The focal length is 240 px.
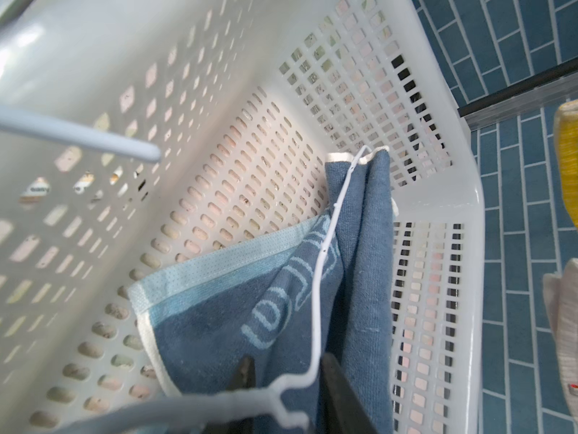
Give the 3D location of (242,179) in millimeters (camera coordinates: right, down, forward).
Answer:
(-36, -27, 190)

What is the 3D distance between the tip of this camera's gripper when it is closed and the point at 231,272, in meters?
0.082

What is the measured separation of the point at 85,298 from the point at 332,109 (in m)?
0.217

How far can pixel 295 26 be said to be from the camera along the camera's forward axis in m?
0.182

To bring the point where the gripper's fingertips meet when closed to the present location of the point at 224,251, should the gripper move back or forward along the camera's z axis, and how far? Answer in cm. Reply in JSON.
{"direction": "forward", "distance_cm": 7.0}

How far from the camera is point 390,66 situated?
190 mm

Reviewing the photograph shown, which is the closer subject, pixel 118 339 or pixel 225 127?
pixel 118 339

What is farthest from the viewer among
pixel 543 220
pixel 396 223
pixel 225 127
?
pixel 543 220

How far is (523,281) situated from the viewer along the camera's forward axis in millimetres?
506

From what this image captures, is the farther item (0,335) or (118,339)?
(118,339)

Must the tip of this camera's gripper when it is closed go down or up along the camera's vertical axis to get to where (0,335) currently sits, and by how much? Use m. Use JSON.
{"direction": "up", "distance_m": 0.021}

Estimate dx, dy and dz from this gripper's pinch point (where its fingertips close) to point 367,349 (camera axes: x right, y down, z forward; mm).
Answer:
(48, 19, 48)

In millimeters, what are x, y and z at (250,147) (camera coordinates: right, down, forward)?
(-32, -54, 202)

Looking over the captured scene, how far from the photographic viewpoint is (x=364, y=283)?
6.65 inches

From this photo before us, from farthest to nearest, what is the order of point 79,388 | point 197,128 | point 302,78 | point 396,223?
point 396,223, point 302,78, point 197,128, point 79,388

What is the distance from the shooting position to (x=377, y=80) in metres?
0.198

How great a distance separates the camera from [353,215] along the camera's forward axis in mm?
203

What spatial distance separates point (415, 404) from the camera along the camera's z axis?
0.594 feet

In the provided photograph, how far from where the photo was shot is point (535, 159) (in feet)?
1.902

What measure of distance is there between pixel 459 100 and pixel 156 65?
787 millimetres

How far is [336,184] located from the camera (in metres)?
0.218

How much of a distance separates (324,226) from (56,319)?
0.168m

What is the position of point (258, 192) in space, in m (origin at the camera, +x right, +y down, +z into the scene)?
(-0.025, -0.018, 0.198)

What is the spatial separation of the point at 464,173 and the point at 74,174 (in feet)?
0.918

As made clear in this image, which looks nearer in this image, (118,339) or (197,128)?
(118,339)

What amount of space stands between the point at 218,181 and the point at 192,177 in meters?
0.019

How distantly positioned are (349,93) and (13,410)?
266 millimetres
